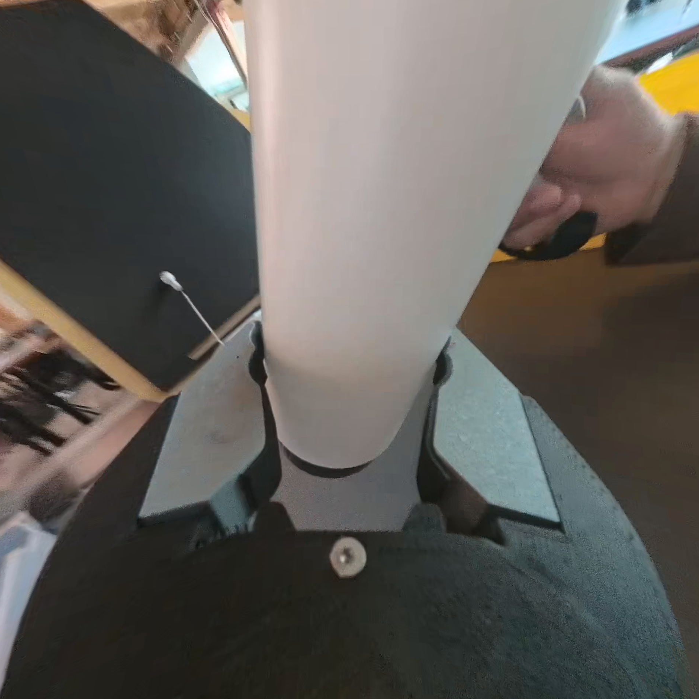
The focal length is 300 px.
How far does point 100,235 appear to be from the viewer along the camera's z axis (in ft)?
0.882

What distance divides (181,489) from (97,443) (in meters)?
0.507

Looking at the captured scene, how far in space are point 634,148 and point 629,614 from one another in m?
0.237

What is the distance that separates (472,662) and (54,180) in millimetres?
412

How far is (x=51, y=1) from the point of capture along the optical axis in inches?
13.93

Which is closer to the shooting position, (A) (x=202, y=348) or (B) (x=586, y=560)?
(B) (x=586, y=560)

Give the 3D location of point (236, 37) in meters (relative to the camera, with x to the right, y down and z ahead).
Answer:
(-1.776, -4.884, 4.657)

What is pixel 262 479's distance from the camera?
71mm

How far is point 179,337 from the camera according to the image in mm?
272

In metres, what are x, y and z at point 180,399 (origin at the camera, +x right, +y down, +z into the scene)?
(-0.049, 0.014, 0.087)

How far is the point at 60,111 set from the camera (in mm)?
296

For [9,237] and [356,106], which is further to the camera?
[9,237]

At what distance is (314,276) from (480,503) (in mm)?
64

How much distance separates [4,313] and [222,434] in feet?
16.788

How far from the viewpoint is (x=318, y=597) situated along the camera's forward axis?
45mm

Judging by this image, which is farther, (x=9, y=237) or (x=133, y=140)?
(x=133, y=140)

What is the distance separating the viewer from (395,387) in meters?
0.103

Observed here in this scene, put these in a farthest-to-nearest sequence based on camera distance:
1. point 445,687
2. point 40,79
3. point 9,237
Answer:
1. point 40,79
2. point 9,237
3. point 445,687

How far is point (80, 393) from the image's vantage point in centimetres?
301.5

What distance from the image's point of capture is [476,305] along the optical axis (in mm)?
322

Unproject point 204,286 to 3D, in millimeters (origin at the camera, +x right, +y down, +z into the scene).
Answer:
(-144, -63, 295)

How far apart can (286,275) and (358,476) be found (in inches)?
7.48

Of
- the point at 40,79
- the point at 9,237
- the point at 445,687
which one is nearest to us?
the point at 445,687
